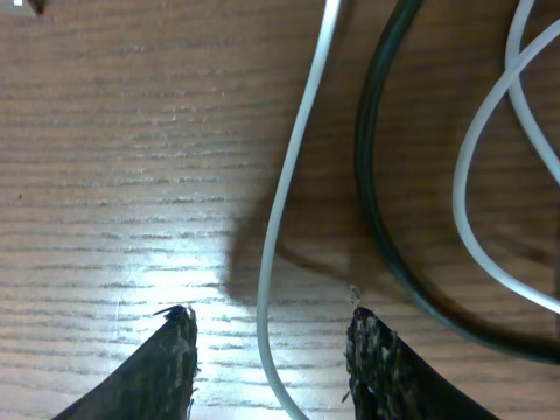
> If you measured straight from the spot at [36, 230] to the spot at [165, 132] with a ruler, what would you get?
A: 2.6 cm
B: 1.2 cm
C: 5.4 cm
C: 5.4 cm
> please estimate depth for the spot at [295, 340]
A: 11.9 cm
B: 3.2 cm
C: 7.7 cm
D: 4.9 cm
A: 11.9 cm
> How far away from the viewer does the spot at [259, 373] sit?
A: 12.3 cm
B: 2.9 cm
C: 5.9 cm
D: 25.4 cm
A: 12.3 cm
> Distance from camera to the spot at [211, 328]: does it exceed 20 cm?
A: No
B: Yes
A: No
